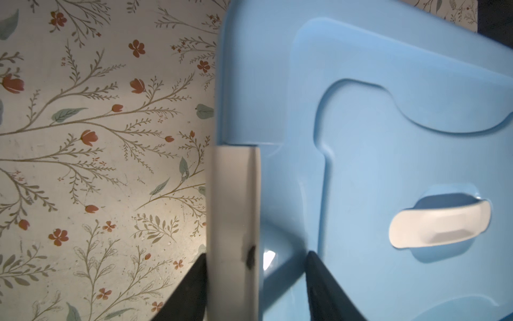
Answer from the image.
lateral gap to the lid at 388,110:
7.9 cm right.
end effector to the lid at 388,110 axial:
4.4 cm.
